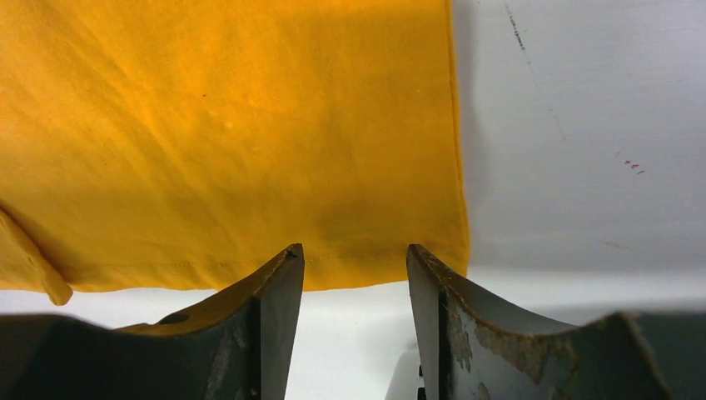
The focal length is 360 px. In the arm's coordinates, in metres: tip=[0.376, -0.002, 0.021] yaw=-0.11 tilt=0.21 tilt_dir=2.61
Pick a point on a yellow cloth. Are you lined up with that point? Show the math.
Yellow cloth: pixel (229, 128)
Where the gripper would land: (358, 234)
Gap right in the image ≈ -0.044 m
Gap up in the image ≈ 0.050 m
Image right, in the arm's axes = (cos(yaw), sin(yaw)) = (cos(-0.11), sin(-0.11)) = (0.994, -0.110)
Image up, in the arm's axes = (-sin(yaw), cos(yaw)) = (0.110, 0.994)
Move = gap right · image right + gap up · image up = -0.044 · (0.994, -0.110) + 0.050 · (0.110, 0.994) = (-0.038, 0.055) m
Target = tip + move = (0.376, -0.002) + (-0.038, 0.055) = (0.338, 0.053) m
Distance to move = √((-0.038)² + 0.055²) = 0.067 m
Lined up (within 0.02 m)? 0.067 ≥ 0.02, so no
